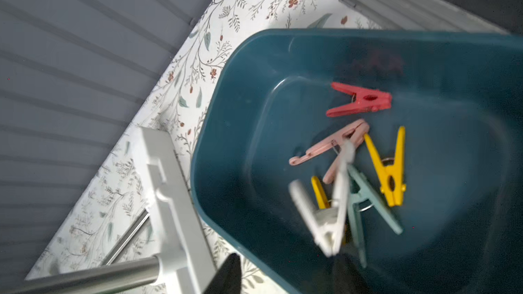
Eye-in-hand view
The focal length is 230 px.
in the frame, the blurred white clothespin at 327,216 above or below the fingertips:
above
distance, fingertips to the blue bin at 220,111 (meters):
0.167
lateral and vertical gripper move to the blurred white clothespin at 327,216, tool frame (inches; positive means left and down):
[-1.0, 1.4]
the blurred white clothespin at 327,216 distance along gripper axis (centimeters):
6.3
